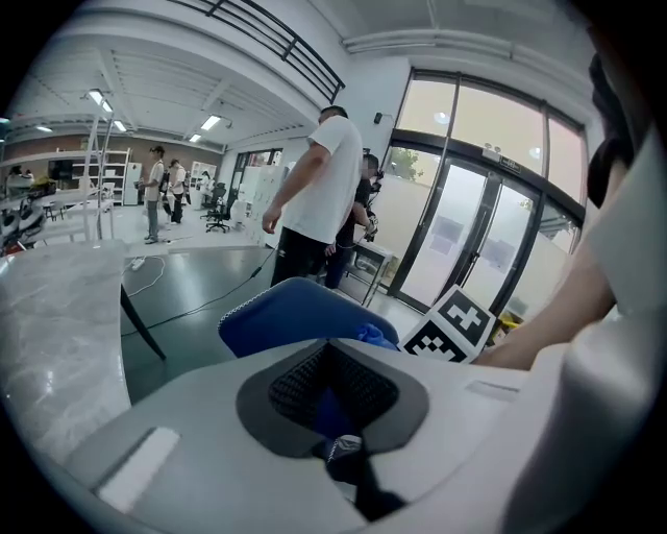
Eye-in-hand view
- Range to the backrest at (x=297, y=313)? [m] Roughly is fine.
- I'd say 0.34 metres.
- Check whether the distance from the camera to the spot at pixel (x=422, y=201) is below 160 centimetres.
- no
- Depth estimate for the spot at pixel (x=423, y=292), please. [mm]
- Depth: 2312 millimetres.
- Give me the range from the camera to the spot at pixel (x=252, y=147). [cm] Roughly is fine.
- 407 centimetres.
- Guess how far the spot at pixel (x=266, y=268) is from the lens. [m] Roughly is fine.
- Its depth is about 2.16 metres.
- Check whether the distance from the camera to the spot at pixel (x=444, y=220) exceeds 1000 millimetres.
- yes
